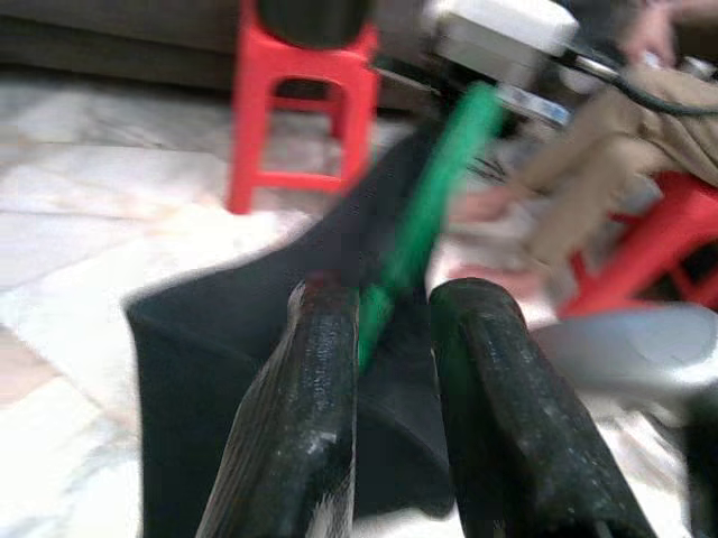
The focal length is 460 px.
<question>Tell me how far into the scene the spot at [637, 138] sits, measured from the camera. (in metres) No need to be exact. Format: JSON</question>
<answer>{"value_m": 0.82}</answer>
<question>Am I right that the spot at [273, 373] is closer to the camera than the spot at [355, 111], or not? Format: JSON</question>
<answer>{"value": true}</answer>
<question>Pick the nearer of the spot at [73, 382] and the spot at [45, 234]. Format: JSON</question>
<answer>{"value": "spot at [73, 382]"}</answer>
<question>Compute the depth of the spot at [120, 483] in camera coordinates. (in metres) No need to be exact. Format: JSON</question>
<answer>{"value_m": 0.71}</answer>
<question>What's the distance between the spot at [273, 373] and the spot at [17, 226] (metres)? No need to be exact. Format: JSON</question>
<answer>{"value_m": 1.08}</answer>
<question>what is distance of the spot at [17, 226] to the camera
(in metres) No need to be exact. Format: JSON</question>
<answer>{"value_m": 0.90}</answer>
